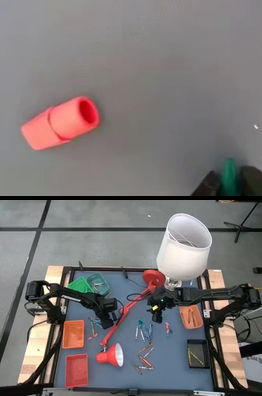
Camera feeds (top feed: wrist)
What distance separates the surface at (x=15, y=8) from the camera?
That's 0.100 meters.
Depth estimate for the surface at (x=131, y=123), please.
Looks like 0.100 meters.
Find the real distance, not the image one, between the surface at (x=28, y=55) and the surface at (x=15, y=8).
About 0.014 meters.
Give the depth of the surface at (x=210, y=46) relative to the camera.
0.095 meters, roughly.
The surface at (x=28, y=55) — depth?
0.101 meters or so.
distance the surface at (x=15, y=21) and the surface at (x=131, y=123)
It comes to 0.044 meters.
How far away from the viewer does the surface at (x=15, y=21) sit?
Looks like 0.100 meters.
